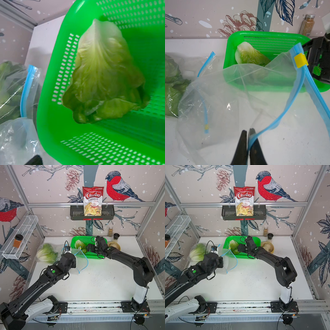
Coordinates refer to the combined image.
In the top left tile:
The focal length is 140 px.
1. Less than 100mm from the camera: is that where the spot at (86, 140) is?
No.
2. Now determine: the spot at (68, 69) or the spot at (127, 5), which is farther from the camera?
The spot at (68, 69).
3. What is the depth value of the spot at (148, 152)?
195mm.
